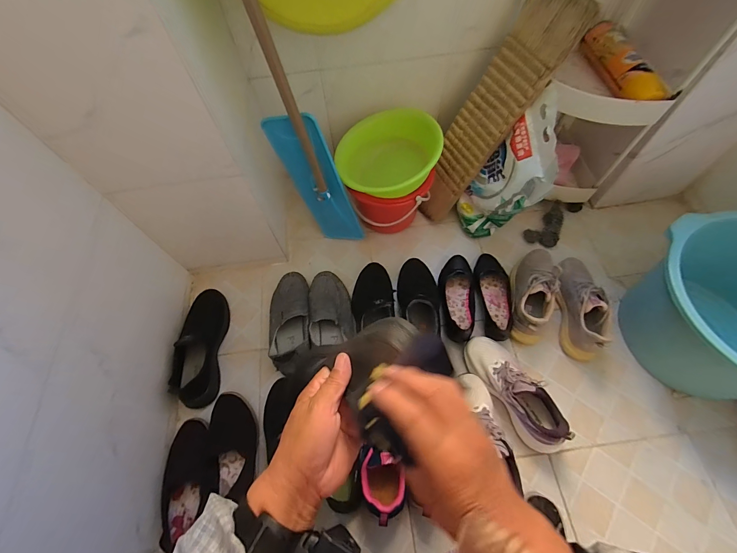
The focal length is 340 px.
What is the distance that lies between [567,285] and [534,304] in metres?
0.10

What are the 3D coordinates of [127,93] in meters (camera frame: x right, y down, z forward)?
(-0.342, -0.260, 0.480)

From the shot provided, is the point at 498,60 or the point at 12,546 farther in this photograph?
the point at 498,60

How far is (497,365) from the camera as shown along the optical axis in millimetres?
716

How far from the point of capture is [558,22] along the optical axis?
61.8cm

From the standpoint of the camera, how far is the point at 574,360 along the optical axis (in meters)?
0.76

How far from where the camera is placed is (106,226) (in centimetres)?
61.4

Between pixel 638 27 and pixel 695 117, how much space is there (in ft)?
0.75

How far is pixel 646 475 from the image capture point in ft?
2.16

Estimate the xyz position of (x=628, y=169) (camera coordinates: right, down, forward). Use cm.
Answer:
(64.3, -26.3, 82.9)

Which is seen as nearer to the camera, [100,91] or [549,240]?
[100,91]

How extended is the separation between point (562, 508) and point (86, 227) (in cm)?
100.2

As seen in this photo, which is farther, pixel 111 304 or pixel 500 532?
pixel 111 304

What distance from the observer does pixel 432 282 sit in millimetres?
855

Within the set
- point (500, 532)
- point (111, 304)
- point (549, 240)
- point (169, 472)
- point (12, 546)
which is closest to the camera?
point (500, 532)

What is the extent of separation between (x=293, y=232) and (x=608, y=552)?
34.00 inches

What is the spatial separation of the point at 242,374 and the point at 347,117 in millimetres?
701

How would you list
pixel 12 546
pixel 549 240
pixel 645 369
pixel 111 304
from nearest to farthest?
1. pixel 12 546
2. pixel 111 304
3. pixel 645 369
4. pixel 549 240

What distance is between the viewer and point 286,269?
0.90m

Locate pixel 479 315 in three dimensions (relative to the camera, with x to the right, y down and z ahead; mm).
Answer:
(269, 95, 807)

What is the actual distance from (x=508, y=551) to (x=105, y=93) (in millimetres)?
695

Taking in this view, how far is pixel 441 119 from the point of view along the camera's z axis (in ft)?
2.98

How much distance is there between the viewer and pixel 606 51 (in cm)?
70.0
